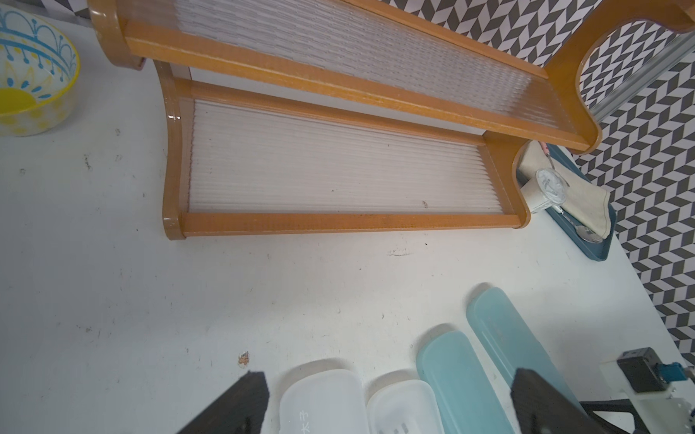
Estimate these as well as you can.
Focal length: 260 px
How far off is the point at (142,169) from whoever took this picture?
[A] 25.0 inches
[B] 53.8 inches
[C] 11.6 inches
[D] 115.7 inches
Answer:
[C] 11.6 inches
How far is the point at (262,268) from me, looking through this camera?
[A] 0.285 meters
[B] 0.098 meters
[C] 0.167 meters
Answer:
[A] 0.285 meters
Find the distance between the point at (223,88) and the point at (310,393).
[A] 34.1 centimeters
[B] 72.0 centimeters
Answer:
[A] 34.1 centimeters
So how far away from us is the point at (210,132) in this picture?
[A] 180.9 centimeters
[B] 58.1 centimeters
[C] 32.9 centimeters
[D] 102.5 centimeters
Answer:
[C] 32.9 centimeters
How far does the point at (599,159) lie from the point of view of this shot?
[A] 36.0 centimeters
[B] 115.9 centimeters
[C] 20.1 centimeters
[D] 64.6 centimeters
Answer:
[D] 64.6 centimeters
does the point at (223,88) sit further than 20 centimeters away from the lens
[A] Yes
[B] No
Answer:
[A] Yes
